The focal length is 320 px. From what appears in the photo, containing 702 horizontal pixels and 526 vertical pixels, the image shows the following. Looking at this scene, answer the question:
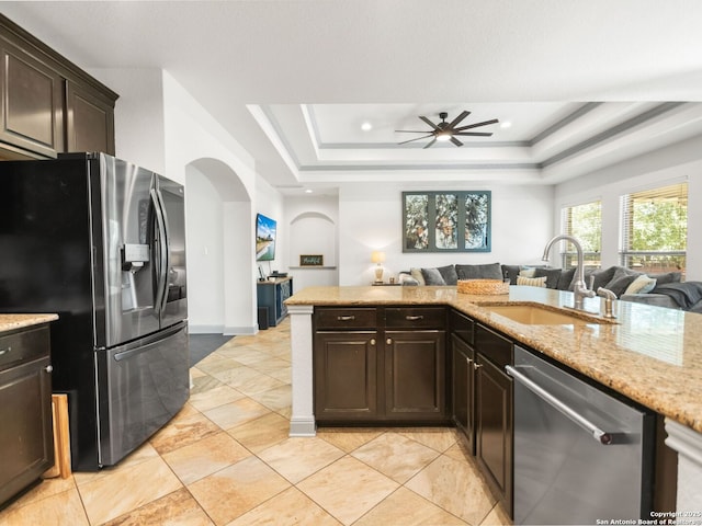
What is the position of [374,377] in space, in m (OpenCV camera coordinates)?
(0.16, 0.75, 2.07)

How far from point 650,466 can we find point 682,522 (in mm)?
106

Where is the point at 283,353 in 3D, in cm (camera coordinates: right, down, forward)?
(-83, 111, 388)

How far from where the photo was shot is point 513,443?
4.21 feet

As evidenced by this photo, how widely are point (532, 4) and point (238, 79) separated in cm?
199

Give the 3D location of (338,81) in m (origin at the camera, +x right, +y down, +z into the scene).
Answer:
(-0.10, -1.44, 2.50)

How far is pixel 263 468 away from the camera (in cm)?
179

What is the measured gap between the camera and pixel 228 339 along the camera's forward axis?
4.51 metres

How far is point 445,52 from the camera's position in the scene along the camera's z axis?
2133 millimetres

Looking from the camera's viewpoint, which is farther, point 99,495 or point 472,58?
point 472,58

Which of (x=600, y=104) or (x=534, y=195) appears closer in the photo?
(x=600, y=104)

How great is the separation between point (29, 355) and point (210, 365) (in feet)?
6.56

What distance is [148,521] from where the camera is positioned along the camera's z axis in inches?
57.1

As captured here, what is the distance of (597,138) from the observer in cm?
458

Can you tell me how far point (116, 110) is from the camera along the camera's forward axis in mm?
2348

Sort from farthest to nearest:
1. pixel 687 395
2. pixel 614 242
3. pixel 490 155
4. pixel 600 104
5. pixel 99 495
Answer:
pixel 490 155, pixel 614 242, pixel 600 104, pixel 99 495, pixel 687 395

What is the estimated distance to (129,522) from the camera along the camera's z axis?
4.74ft

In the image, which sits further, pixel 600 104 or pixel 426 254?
pixel 426 254

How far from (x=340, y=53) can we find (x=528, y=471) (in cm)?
252

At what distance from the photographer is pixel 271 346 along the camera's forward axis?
163 inches

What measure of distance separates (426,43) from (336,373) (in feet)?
7.31

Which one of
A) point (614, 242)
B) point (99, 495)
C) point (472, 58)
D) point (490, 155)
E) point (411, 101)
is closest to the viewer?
point (99, 495)

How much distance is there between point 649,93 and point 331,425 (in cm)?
385
